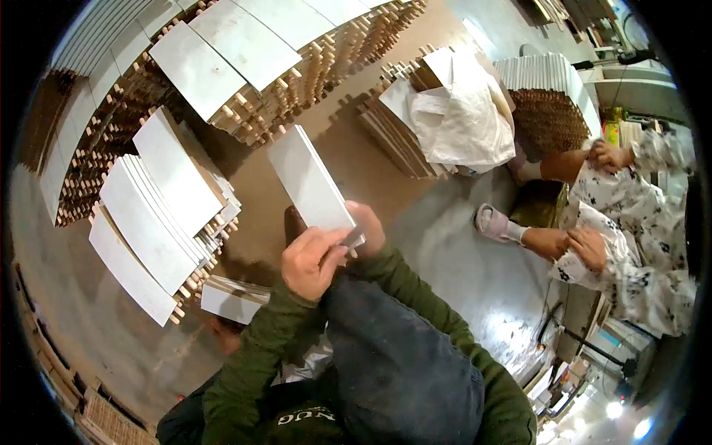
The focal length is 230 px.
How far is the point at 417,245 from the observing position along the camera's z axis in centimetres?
69.8

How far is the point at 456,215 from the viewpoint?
71.8 cm

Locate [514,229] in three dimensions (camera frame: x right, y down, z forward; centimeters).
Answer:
(61.7, 0.7, 73.8)

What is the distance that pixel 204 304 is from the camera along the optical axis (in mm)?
369

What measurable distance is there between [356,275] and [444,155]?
0.241m

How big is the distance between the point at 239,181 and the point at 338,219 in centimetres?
26.3

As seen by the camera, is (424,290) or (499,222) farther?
(499,222)

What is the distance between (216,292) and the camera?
0.383m

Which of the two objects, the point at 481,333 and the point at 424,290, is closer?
the point at 424,290

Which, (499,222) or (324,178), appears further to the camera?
(499,222)

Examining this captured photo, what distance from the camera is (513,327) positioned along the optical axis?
1.070 m

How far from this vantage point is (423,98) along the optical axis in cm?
31.2

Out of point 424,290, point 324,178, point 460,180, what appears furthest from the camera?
point 460,180

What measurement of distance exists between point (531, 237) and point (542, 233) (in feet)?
0.129

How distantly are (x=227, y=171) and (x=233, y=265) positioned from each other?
8.08 inches

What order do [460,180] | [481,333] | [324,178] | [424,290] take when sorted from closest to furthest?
1. [324,178]
2. [424,290]
3. [460,180]
4. [481,333]

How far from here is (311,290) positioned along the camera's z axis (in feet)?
0.882

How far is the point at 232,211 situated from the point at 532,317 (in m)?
1.768

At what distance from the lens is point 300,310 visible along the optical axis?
0.885 ft

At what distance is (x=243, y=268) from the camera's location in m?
0.456

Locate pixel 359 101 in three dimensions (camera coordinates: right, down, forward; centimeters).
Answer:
(0.4, -27.4, 44.4)

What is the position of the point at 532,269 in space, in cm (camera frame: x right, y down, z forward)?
(94.6, 22.9, 95.0)

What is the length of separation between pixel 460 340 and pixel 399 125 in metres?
0.382
